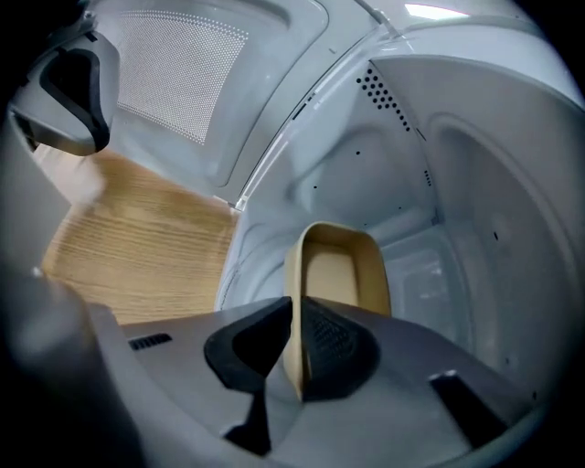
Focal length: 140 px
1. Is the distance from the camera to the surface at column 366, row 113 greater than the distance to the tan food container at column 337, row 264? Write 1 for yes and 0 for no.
0
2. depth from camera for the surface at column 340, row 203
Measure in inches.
~7.2 in
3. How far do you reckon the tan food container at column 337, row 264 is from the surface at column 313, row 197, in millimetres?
~87 mm
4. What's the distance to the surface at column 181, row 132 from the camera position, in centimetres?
~10.3 cm
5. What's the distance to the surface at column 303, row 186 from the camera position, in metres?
~0.153 m
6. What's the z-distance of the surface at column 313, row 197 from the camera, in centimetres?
~17.2 cm
